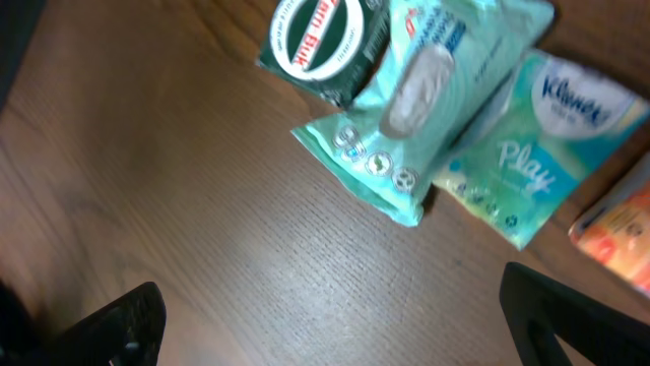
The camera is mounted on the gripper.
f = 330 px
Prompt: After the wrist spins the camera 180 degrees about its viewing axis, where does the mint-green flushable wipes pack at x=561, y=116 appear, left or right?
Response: left

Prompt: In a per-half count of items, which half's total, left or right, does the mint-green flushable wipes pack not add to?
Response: left

